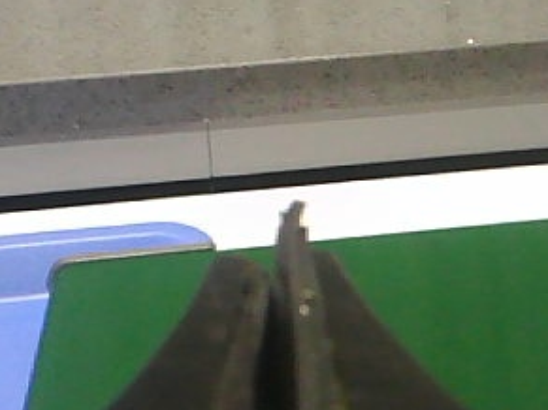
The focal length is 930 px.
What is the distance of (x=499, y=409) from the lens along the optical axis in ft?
1.15

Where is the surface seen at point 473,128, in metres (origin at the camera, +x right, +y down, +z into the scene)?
(0.134, -0.051, 0.622)

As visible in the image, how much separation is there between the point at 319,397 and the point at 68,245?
461 millimetres

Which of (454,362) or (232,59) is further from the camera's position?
(232,59)

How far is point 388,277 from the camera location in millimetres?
420

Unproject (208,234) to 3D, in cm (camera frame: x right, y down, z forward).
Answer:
(-4.1, 1.8, 58.0)

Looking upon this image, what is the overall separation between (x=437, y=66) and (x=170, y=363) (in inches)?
20.84

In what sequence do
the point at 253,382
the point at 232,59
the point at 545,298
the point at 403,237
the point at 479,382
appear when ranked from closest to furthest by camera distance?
the point at 253,382 < the point at 479,382 < the point at 545,298 < the point at 403,237 < the point at 232,59

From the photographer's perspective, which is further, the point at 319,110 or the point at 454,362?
the point at 319,110

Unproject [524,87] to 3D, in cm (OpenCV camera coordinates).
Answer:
(16.5, -7.7, 60.8)

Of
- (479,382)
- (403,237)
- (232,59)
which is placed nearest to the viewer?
(479,382)

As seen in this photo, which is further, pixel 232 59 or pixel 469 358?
pixel 232 59

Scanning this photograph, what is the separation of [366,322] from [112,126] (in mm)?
521

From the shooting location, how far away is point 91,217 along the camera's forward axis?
608 millimetres

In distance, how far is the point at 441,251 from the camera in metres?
0.43

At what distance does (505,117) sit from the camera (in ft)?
2.03

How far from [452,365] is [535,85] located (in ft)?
0.96

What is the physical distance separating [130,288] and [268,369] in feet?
1.09

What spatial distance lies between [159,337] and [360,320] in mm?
309

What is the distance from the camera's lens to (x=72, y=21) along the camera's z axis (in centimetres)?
66.6

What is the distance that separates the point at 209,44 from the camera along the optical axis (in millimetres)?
612

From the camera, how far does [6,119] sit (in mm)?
587

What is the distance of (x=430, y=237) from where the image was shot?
44.3 cm
